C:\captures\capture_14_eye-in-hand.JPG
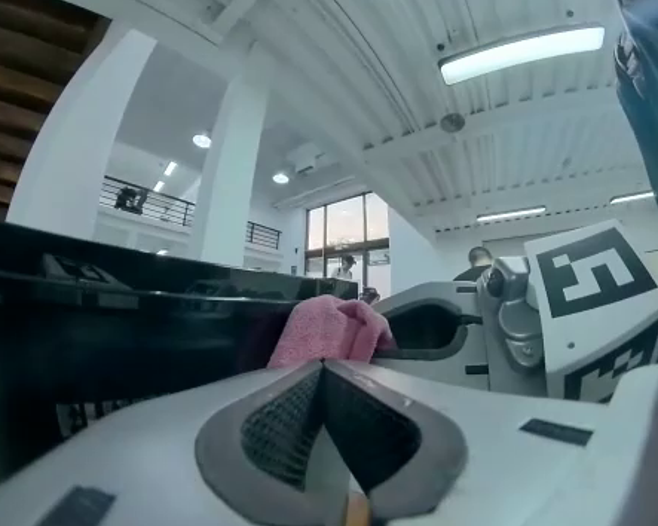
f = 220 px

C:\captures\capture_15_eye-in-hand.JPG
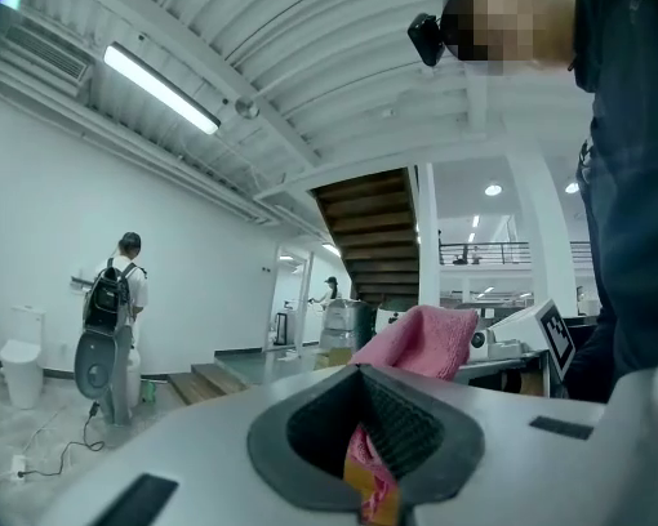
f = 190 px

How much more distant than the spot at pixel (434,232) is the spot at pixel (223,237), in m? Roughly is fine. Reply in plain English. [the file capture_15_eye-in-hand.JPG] The spot at pixel (223,237) sits 1.4 m further back.
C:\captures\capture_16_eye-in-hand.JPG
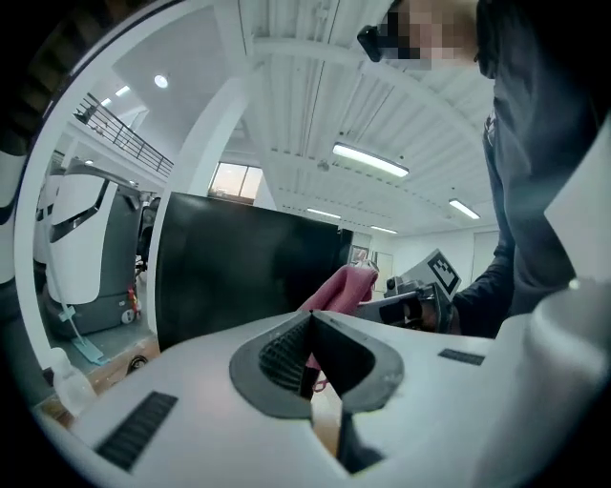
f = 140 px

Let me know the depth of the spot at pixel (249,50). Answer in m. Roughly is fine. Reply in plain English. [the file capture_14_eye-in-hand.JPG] It's about 1.1 m away.
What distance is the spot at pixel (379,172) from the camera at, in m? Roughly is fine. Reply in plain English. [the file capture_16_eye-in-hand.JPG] Depth: 2.5 m.
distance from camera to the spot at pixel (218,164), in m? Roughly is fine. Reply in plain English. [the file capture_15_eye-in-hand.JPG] About 2.4 m.
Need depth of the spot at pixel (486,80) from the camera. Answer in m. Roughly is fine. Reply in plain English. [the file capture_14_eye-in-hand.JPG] Roughly 1.3 m from the viewpoint.
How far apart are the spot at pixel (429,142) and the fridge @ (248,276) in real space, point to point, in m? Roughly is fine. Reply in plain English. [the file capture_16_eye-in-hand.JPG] About 2.6 m.
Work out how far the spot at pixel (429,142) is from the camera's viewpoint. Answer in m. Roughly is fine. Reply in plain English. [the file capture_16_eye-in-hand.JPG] Depth: 1.4 m.
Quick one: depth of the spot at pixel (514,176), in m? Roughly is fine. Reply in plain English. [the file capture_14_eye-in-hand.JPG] About 2.6 m.
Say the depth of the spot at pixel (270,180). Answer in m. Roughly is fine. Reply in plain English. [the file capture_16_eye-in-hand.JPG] Maybe 3.4 m.
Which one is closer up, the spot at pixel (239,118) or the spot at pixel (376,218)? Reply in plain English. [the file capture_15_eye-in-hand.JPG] The spot at pixel (239,118) is closer to the camera.
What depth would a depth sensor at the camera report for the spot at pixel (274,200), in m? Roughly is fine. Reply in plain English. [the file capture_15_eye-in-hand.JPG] 2.9 m, roughly.
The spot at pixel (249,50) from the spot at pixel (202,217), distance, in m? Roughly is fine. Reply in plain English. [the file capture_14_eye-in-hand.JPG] About 1.3 m apart.
